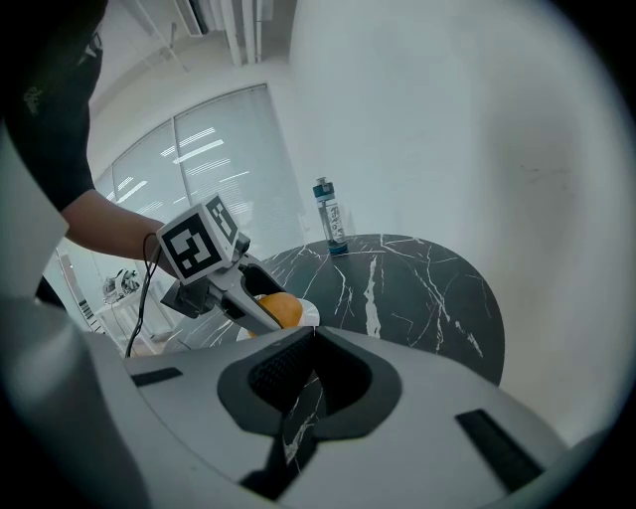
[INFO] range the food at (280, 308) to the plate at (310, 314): 7.2 cm
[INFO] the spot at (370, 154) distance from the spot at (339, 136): 32.6 cm
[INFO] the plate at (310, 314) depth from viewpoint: 25.6 cm
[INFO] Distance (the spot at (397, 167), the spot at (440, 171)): 19.5 cm
